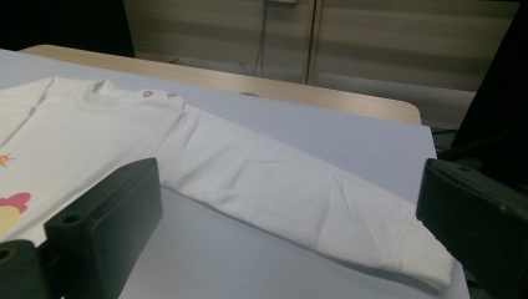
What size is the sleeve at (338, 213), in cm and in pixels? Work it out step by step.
Actual size ≈ 27.3 cm
Endpoints: (164, 140), (452, 262)
Apparent size = √((452 − 164)² + (262 − 140)²) = 313 px
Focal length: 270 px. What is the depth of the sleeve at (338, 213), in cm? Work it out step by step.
Distance = focal length × actual size / apparent size = 270 × 27.3 / 313 = 23.5 cm
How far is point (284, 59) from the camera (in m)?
1.464
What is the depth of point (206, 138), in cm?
29.7
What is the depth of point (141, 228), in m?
0.077
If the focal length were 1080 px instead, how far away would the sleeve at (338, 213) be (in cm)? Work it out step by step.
Distance = focal length × actual size / apparent size = 1080 × 27.3 / 313 = 94.2 cm
